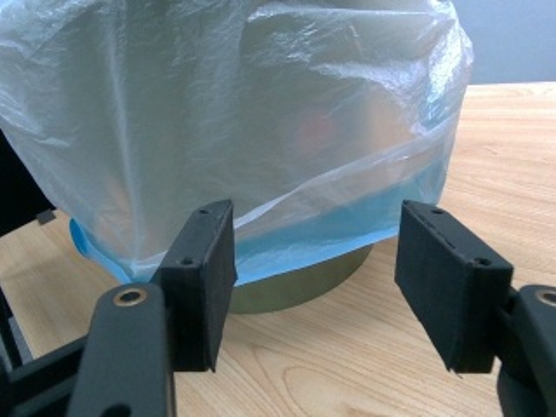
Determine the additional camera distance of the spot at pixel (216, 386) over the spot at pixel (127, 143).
36mm.
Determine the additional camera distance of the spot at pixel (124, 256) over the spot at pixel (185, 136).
35mm.
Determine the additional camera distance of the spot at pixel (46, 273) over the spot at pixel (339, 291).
131mm.
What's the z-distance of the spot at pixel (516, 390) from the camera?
66mm.
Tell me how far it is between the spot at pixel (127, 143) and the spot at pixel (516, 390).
165mm.
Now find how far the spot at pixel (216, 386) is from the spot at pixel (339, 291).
95mm.
